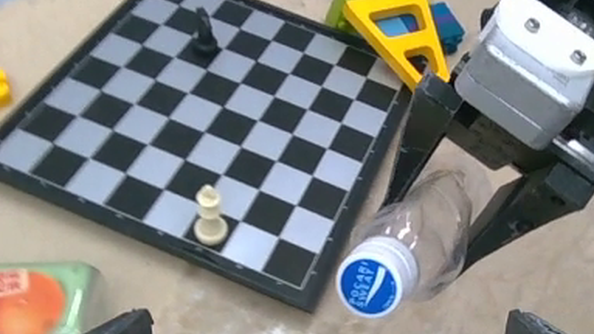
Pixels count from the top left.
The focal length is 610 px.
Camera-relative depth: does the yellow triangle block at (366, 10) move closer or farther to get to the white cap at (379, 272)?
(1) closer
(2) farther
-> (1)
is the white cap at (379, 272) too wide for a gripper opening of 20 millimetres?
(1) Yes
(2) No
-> (1)
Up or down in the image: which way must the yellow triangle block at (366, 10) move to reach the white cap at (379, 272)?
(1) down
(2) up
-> (1)
